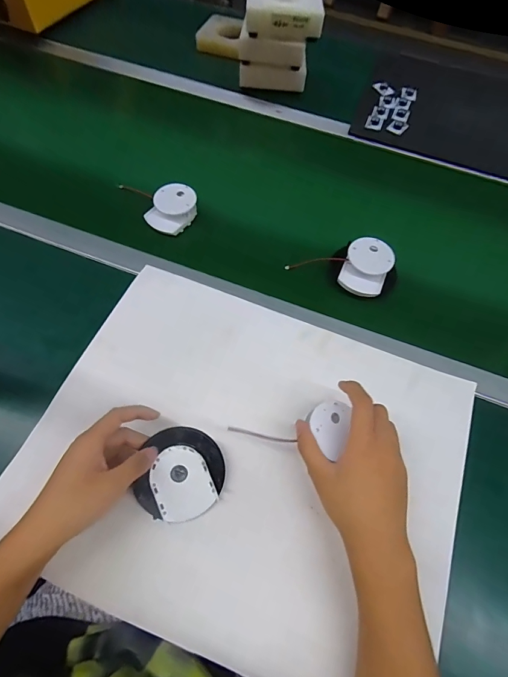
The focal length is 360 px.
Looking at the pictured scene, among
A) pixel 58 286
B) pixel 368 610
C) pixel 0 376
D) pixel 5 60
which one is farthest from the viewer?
pixel 5 60

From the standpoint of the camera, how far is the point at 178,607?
1.181 ft

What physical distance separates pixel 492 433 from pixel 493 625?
0.632ft

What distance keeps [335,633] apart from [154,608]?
17.3cm

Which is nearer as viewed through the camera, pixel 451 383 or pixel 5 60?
pixel 451 383

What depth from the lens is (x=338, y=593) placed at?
35.8cm

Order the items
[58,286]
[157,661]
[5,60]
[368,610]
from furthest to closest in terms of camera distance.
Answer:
[5,60], [58,286], [157,661], [368,610]

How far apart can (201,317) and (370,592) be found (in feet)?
1.19

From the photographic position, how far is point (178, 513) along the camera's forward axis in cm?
39.2

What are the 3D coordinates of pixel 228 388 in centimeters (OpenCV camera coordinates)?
(-3.6, 7.1, 51.8)

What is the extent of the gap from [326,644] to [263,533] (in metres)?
0.11

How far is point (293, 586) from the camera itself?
0.37 m

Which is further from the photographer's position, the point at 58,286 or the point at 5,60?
the point at 5,60

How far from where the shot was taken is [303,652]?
1.117ft

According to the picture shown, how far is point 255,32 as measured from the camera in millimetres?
665

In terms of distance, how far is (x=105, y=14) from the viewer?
0.87 meters

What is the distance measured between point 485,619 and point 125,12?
1.30 m

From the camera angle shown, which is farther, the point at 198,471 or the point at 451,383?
the point at 451,383

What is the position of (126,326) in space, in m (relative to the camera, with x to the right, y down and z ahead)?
(-0.170, -0.017, 0.488)

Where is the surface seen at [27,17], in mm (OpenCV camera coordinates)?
(-472, -668, 755)

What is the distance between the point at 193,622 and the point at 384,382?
0.34 m

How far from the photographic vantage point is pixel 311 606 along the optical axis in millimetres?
358

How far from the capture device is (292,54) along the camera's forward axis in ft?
2.25
